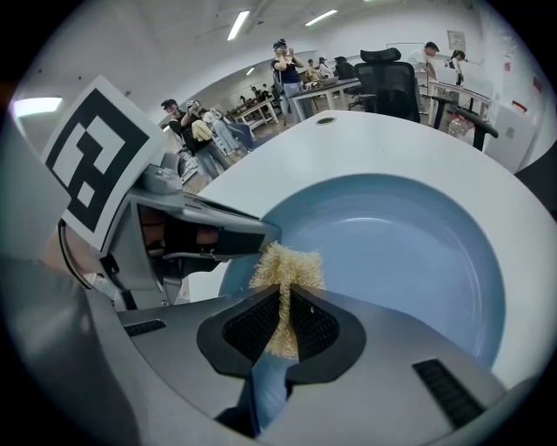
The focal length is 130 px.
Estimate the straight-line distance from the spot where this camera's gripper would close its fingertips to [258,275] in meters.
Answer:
0.02

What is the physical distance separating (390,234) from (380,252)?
0.85 inches

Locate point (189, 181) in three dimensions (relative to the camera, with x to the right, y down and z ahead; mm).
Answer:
(-3170, -1367, 3710)

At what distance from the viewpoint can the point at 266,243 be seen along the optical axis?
126 millimetres

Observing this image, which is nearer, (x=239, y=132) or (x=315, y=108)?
(x=239, y=132)

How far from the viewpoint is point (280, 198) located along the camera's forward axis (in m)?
0.21

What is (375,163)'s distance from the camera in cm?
17.4

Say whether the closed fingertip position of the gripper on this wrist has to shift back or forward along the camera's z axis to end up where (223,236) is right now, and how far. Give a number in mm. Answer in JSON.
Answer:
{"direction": "back", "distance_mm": 22}

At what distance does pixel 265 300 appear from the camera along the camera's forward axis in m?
0.08

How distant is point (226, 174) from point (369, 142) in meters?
0.37

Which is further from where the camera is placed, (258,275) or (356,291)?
(258,275)

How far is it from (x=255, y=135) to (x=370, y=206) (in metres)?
4.38

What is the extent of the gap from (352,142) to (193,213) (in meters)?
0.29

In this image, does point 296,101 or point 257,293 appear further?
point 296,101

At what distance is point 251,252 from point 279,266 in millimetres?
30

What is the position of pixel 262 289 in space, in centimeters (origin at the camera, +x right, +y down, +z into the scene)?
(-1.8, 5.4, 9.8)

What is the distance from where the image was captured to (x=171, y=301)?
7.3 centimetres

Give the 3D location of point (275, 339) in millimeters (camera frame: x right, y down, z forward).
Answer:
(-8, 105, 96)

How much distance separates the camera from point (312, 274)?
0.12 meters

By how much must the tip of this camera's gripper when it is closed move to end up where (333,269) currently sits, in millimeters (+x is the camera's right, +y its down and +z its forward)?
(53, -9, 10)

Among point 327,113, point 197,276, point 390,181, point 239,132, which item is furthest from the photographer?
point 239,132

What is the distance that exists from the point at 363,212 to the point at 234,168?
366 millimetres

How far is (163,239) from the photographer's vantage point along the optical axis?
0.07 m

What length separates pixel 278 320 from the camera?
10.1 cm

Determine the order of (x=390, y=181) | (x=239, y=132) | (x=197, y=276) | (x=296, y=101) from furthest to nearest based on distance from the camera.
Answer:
(x=296, y=101)
(x=239, y=132)
(x=197, y=276)
(x=390, y=181)

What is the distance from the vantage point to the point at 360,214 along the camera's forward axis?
0.13m

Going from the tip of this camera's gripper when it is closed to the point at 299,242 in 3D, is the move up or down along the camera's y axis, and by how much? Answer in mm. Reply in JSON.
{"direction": "up", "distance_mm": 31}
